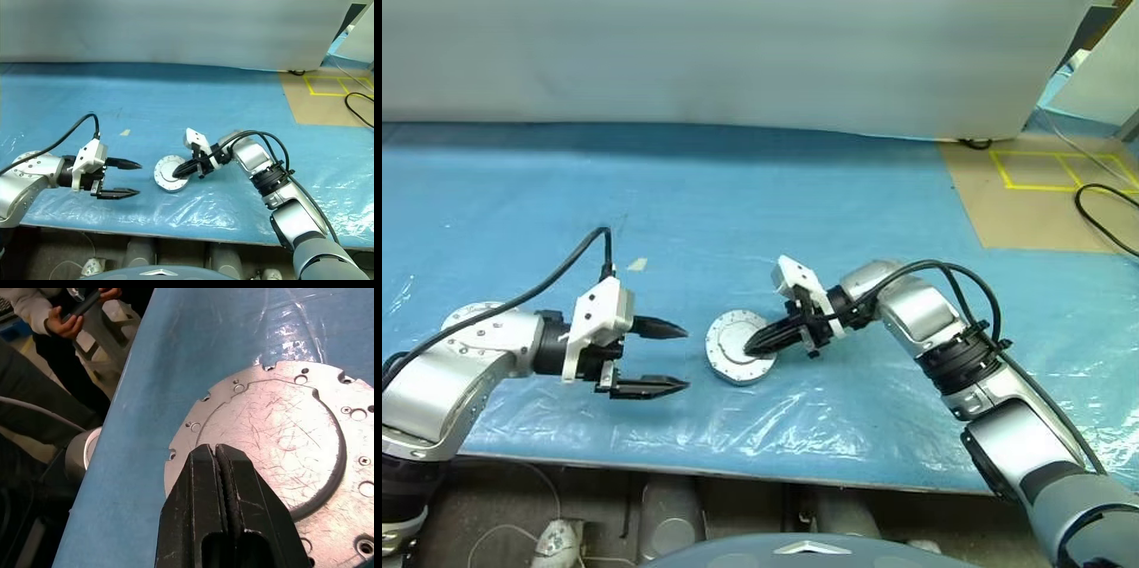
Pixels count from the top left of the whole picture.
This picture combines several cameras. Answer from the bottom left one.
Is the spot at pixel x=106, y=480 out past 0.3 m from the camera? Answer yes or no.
No
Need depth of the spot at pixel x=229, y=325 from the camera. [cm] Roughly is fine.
23 cm
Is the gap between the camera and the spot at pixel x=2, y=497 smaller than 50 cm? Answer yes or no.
Yes
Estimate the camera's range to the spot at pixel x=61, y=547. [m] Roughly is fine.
0.18 m
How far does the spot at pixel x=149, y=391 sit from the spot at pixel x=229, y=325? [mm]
87 mm
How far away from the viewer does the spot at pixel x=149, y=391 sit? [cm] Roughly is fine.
23 cm
